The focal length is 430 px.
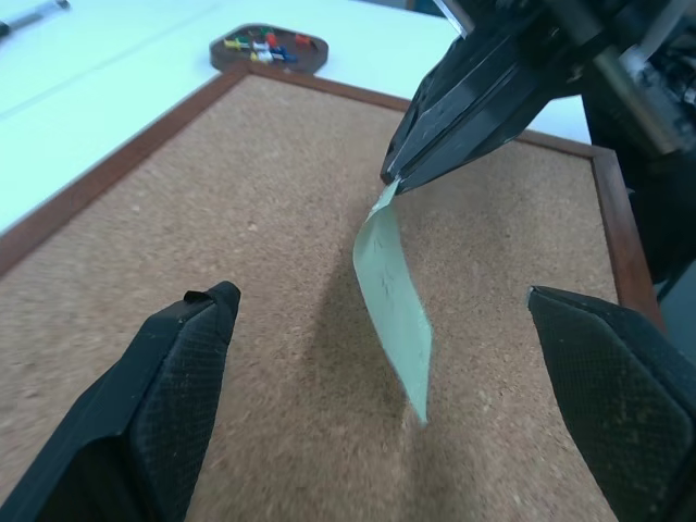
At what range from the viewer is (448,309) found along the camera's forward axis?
18.8cm

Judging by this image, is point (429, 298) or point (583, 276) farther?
point (583, 276)

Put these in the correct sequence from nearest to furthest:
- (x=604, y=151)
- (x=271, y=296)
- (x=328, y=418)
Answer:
(x=328, y=418), (x=271, y=296), (x=604, y=151)

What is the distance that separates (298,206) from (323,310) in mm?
69

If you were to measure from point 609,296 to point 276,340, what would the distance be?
0.16 m

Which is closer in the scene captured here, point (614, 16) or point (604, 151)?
point (614, 16)

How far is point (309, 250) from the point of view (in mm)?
203

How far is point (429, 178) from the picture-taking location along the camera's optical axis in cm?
11.2

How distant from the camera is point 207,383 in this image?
84mm

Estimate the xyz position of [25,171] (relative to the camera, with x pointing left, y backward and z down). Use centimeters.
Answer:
(17.9, -23.6, -5.2)

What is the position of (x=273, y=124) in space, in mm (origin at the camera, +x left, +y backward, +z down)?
(49, -279, -92)

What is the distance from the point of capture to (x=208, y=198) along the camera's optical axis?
0.723 feet

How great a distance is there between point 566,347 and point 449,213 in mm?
157

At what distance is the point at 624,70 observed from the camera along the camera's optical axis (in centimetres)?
11.8

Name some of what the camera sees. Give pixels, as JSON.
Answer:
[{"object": "green note", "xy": [394, 305]}]

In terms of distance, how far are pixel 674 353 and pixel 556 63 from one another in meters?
0.09

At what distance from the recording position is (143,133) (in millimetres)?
252

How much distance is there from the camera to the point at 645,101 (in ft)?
0.39
